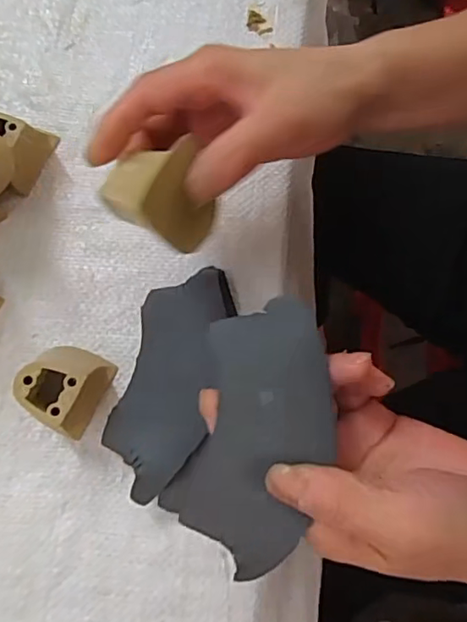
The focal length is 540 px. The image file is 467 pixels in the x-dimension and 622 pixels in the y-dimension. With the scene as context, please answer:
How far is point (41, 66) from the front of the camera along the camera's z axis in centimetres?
36.7

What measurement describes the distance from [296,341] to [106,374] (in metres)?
0.131

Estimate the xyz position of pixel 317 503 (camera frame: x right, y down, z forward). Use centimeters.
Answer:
(3.3, 6.8, 20.7)

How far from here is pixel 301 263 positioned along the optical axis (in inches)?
13.25

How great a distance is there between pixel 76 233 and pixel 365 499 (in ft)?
0.764

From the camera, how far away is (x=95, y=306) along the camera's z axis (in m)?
0.339

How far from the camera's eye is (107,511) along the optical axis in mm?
318

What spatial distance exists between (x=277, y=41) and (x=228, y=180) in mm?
179

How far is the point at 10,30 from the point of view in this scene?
37.5 cm

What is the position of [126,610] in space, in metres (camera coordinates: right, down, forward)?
(-0.051, 0.149, 0.309)

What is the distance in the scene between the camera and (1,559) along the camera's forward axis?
12.69 inches

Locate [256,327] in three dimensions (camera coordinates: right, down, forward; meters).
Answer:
(0.012, 0.006, 0.246)

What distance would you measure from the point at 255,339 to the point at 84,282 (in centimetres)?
14.3

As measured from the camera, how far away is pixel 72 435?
0.326 meters

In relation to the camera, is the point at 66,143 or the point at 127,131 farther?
the point at 66,143

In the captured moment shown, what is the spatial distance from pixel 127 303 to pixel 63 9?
0.214m

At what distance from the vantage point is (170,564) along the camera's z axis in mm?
310

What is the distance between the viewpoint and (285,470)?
0.694 feet

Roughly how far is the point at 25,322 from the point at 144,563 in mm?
149
